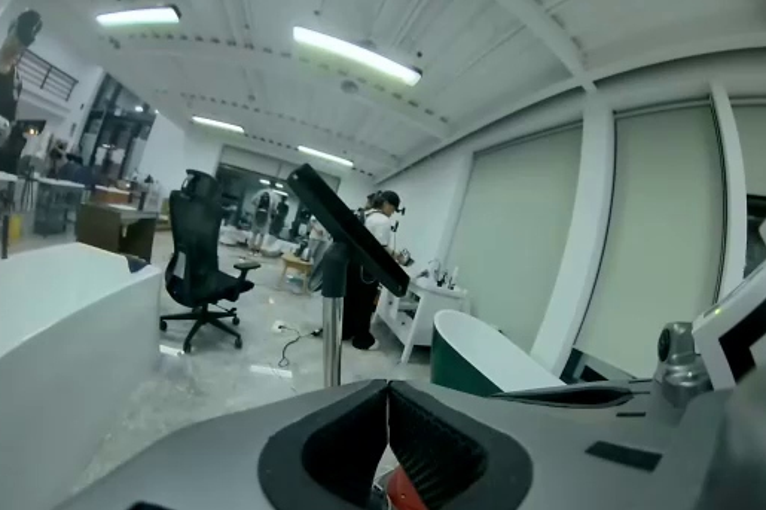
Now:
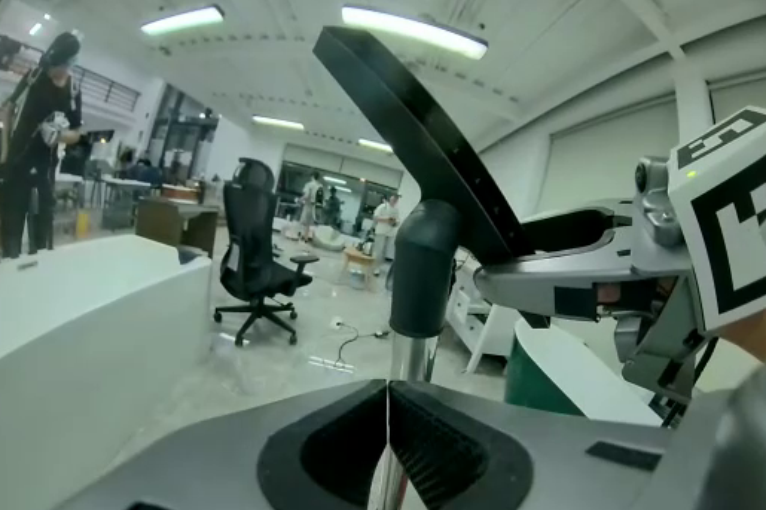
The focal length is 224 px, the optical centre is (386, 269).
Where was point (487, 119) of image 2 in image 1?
[418, 136]
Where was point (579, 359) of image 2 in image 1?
[492, 341]
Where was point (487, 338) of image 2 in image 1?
[416, 331]
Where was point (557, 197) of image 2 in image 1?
[476, 207]
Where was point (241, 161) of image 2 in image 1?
[189, 173]
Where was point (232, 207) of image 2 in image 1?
[178, 216]
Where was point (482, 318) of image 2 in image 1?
[411, 314]
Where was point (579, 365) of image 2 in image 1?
[492, 346]
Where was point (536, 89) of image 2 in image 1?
[463, 112]
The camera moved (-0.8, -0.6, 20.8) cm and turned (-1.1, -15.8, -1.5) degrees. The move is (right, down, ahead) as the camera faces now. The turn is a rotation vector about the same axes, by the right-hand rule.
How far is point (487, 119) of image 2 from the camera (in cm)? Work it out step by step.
Same point in image 1: (418, 136)
Lens distortion: too large to triangulate
Depth by eye ≈ 287.6 cm
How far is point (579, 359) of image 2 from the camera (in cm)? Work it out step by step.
Same point in image 1: (492, 341)
Lens distortion: too large to triangulate
Depth by eye ≈ 102.7 cm
